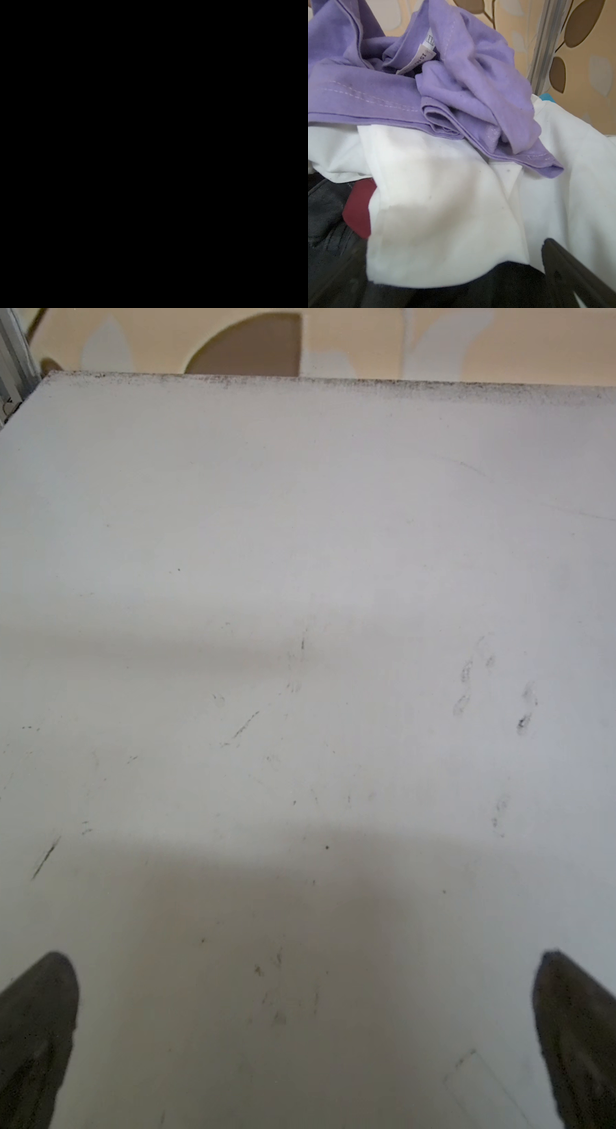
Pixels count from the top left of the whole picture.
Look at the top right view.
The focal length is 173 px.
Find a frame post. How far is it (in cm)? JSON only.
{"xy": [544, 53], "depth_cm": 42.3}
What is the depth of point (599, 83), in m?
0.316
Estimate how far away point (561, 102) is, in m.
0.411
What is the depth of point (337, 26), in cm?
14.2
